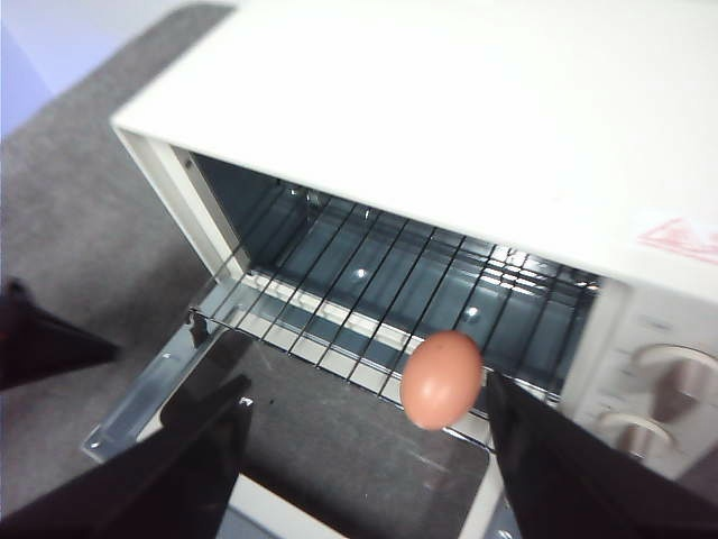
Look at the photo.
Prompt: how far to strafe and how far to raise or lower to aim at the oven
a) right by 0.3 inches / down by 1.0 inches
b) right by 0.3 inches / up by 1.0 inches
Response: b

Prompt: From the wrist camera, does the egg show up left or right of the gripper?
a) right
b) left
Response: a

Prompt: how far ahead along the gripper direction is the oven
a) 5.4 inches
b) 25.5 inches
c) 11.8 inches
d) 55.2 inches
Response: a

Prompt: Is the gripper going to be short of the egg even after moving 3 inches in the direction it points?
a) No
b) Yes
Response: b

